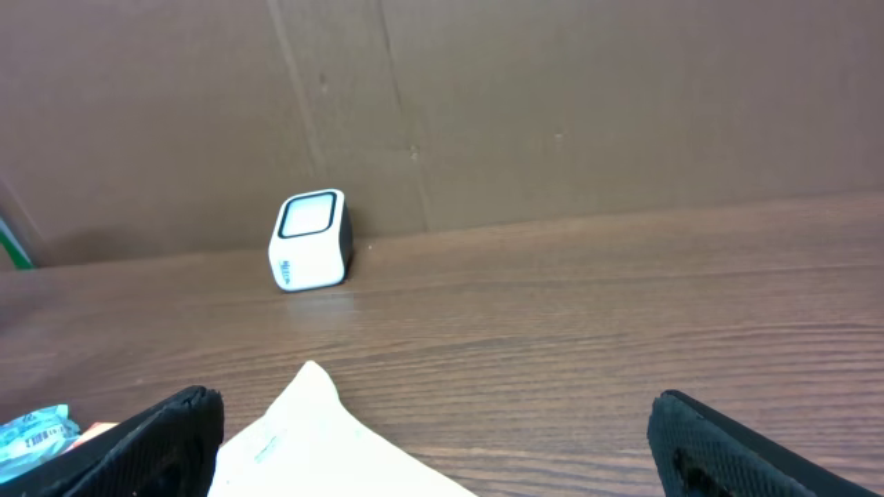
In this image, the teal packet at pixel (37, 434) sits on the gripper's left.
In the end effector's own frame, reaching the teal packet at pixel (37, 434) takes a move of 32.6 cm left, 21.7 cm down and 19.1 cm forward.
